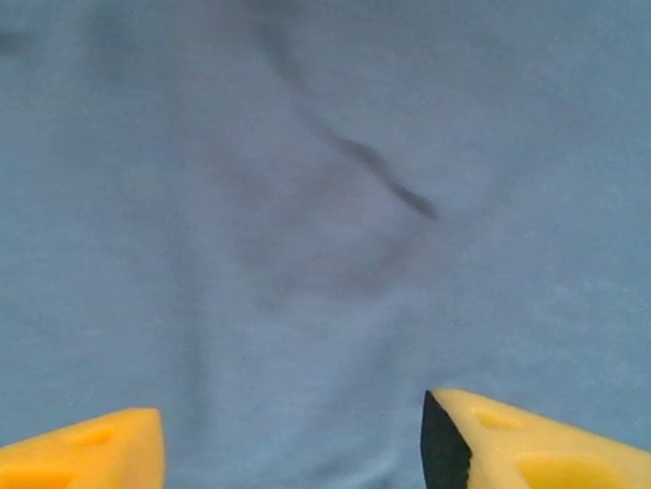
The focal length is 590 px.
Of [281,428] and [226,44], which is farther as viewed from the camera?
[281,428]

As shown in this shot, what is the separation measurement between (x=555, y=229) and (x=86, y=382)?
0.153m

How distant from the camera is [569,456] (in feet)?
0.245

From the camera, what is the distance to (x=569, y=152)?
0.179 metres

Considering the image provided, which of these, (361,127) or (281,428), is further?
(281,428)

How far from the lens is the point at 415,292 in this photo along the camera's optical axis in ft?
0.612

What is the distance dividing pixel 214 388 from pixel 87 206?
2.72 inches

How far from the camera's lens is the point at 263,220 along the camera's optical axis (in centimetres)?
17.5

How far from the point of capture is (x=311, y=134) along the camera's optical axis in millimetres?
170

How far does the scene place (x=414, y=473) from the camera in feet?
0.671

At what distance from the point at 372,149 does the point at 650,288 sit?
100 millimetres

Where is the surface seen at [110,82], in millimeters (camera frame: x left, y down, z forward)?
(61, -46, 160)

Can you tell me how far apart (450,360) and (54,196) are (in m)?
0.132

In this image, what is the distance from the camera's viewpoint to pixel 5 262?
17.1 cm

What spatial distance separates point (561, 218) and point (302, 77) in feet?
0.293

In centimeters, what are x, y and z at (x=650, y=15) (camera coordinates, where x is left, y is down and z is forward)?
(-9.2, -6.5, 17.0)

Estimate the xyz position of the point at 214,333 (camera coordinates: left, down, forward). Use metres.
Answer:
(0.035, 0.027, 0.184)

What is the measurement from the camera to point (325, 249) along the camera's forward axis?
180 millimetres

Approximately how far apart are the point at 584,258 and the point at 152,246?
5.20 inches

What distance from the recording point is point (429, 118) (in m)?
0.172
